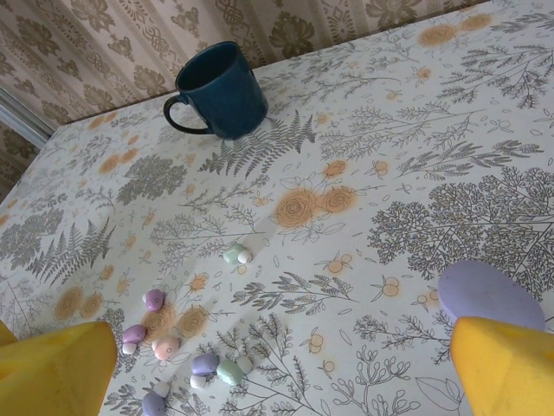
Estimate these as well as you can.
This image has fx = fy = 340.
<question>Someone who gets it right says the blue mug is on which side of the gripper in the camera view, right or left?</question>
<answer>left</answer>
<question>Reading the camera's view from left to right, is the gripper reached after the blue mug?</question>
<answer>yes</answer>
